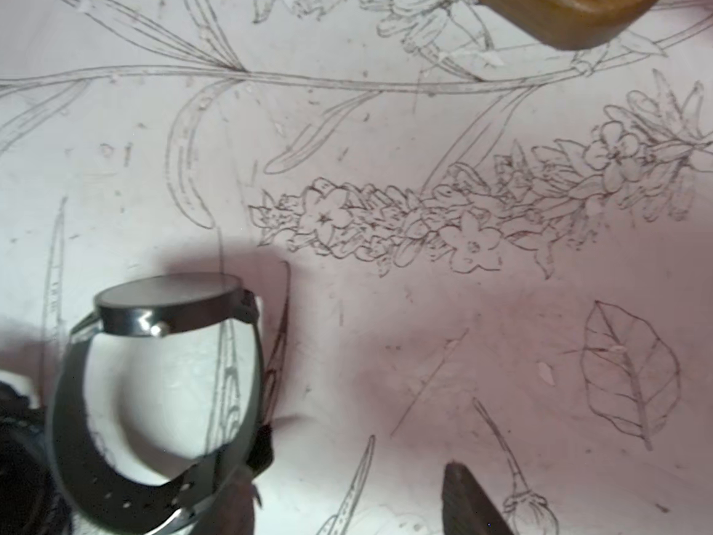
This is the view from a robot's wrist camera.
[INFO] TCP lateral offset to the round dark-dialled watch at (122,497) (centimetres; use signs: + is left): 7
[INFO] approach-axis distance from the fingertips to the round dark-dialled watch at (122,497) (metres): 0.02
